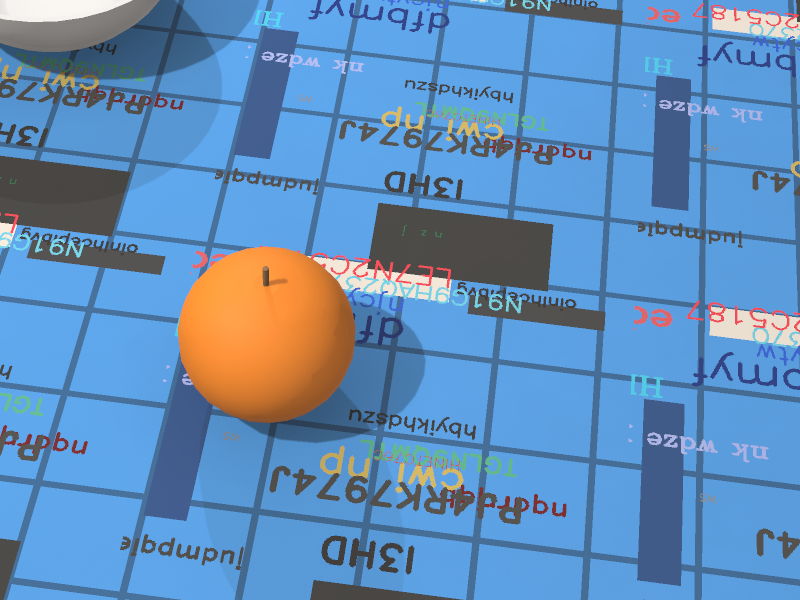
The picture puts the spot at <201, 339> at a depth of 67.6 centimetres.
The distance from the spot at <461, 21> to the spot at <391, 577> is 32.9 centimetres.
The camera depth at the spot at <391, 577> is 67.5 centimetres.
